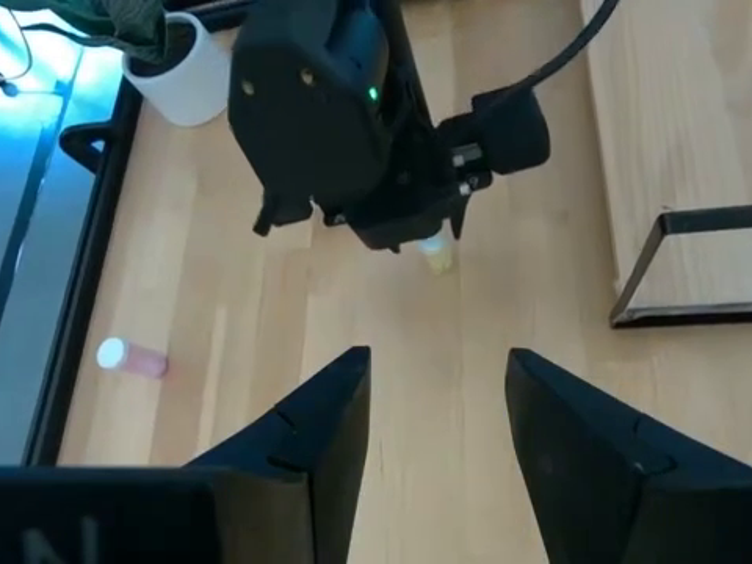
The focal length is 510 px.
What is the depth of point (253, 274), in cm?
49.2
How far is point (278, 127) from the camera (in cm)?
20.0
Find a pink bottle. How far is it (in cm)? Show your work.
Position in the image: (127, 357)
Edges: (97, 351), (167, 363)
Apparent span = √((167 - 97)² + (363 - 351)²) = 71 px
Actual span ≈ 6.3 cm
Distance from the camera = focal length · actual span / apparent span = 510 · 6.3 / 71 = 45.3 cm
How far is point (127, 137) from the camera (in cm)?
59.6
